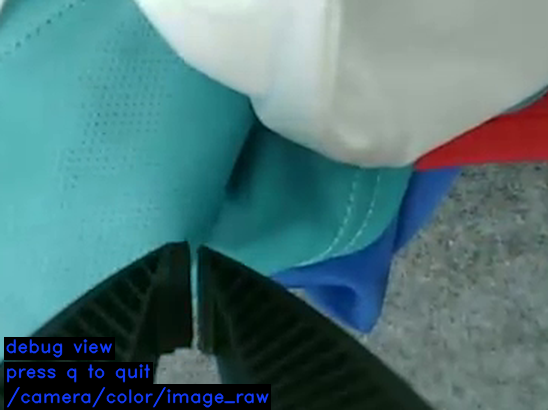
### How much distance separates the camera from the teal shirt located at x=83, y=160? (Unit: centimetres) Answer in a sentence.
The teal shirt located at x=83, y=160 lies at roughly 12.4 cm from the camera.

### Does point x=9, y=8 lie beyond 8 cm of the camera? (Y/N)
Y.

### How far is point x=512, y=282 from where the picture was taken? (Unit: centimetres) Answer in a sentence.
The camera depth at point x=512, y=282 is 20.1 cm.

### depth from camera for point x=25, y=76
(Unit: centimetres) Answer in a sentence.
The depth of point x=25, y=76 is 12.0 cm.

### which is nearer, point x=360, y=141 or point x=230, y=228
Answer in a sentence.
Looking at point x=360, y=141 and point x=230, y=228, the camera sits closer to point x=360, y=141.

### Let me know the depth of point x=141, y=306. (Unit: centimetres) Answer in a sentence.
The camera depth at point x=141, y=306 is 10.9 cm.

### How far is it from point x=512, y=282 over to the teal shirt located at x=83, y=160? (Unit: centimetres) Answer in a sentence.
distance from point x=512, y=282 to the teal shirt located at x=83, y=160 is roughly 13.2 cm

